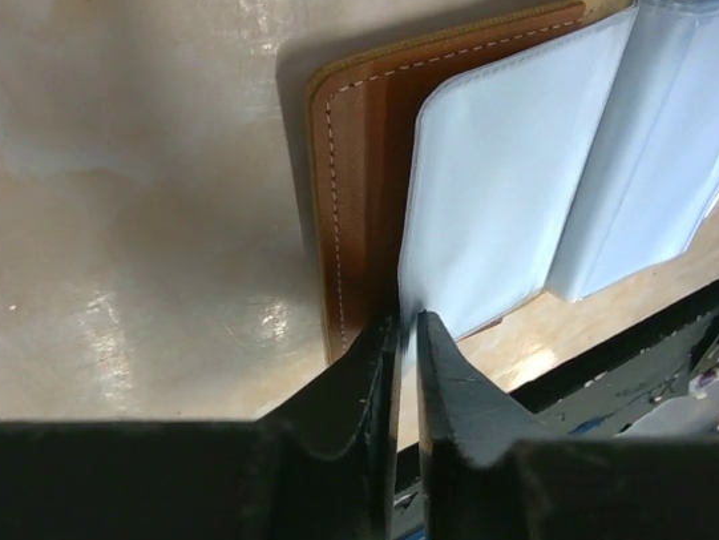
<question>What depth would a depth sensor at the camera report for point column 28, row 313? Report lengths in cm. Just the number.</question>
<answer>10</answer>
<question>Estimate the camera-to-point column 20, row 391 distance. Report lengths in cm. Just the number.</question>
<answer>11</answer>
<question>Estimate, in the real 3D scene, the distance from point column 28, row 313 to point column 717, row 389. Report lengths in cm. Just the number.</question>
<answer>61</answer>
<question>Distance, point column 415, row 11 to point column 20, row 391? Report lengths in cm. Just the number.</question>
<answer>10</answer>
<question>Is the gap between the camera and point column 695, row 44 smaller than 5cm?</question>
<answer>No</answer>
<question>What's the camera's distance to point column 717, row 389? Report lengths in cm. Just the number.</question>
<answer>54</answer>
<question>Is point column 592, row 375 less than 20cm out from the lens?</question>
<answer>No</answer>
